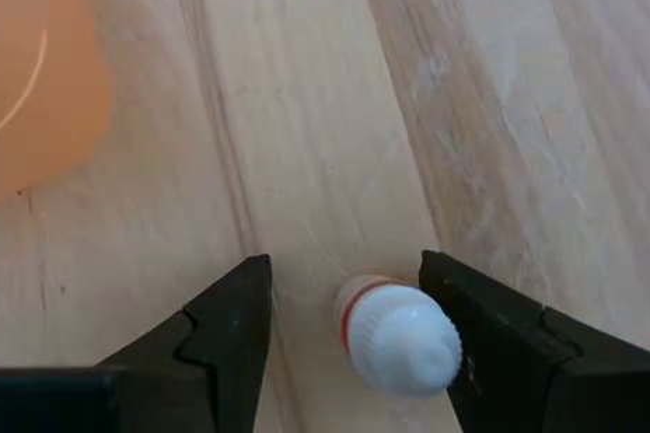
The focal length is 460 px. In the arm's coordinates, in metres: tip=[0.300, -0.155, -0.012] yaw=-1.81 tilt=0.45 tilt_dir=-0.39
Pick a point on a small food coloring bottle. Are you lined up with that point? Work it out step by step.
Small food coloring bottle: at (397, 337)
Where the gripper would land: (341, 264)
Offset right in the image ≈ 0.002 m
Offset up in the image ≈ -0.008 m
Image right, in the arm's axes = (cos(yaw), sin(yaw)) = (cos(-1.81), sin(-1.81)) = (-0.237, -0.972)
Image up, in the arm's axes = (-sin(yaw), cos(yaw)) = (0.972, -0.237)
Move = offset right · image right + offset up · image up = 0.002 · (-0.237, -0.972) + (-0.008) · (0.972, -0.237) = (-0.008, 0.000) m
New position = tip + move = (0.300, -0.155) + (-0.008, 0.000) = (0.292, -0.155) m
Length of the move = √((-0.008)² + 0.000²) = 0.008 m
Lined up (within 0.02 m)? 0.008 < 0.02, so yes
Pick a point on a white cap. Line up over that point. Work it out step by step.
White cap: at (422, 348)
Where the gripper would land: (341, 264)
Offset right in the image ≈ 0.005 m
Offset up in the image ≈ -0.009 m
Image right, in the arm's axes = (cos(yaw), sin(yaw)) = (cos(-1.81), sin(-1.81)) = (-0.237, -0.972)
Image up, in the arm's axes = (-sin(yaw), cos(yaw)) = (0.972, -0.237)
Move = offset right · image right + offset up · image up = 0.005 · (-0.237, -0.972) + (-0.009) · (0.972, -0.237) = (-0.010, -0.003) m
New position = tip + move = (0.300, -0.155) + (-0.010, -0.003) = (0.290, -0.158) m
Length of the move = √((-0.010)² + (-0.003)²) = 0.010 m
Lined up before moving (within 0.02 m)? 0.010 < 0.02, so yes
